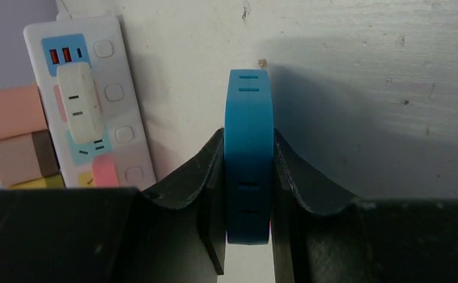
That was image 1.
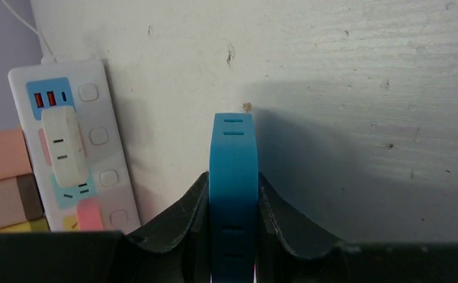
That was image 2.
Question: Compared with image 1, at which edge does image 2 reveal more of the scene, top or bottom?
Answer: top

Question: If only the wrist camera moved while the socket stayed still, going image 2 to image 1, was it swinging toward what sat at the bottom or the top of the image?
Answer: the bottom

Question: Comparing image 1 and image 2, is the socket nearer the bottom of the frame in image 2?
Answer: yes

